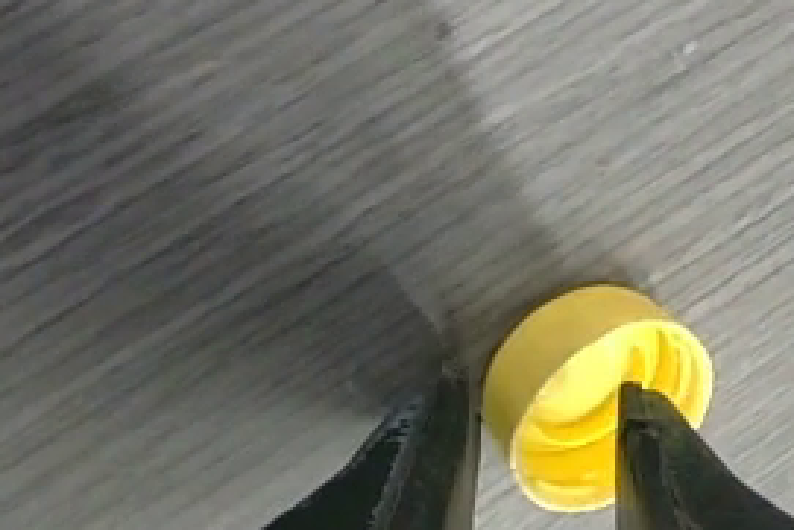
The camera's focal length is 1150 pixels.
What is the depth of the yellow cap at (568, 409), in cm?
15.0
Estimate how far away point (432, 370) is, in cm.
14.8
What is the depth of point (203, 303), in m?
0.127
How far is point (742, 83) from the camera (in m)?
0.148
